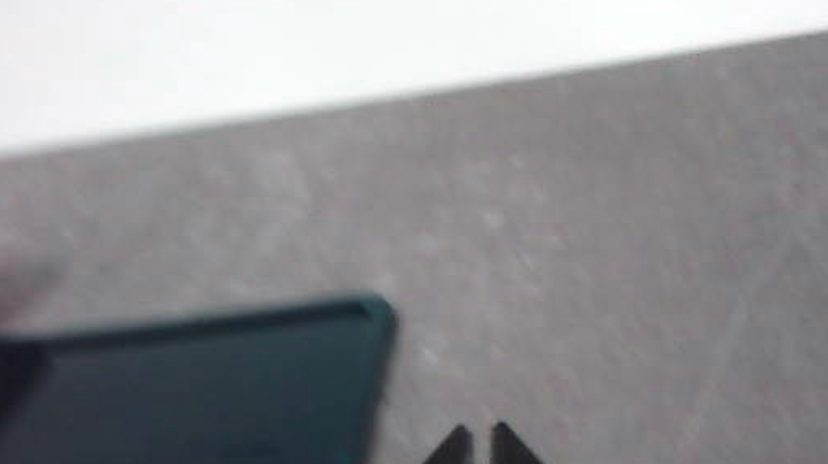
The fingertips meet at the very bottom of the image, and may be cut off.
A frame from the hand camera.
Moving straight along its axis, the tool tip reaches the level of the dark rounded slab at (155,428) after nineteen centimetres.
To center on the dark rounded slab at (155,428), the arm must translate left.
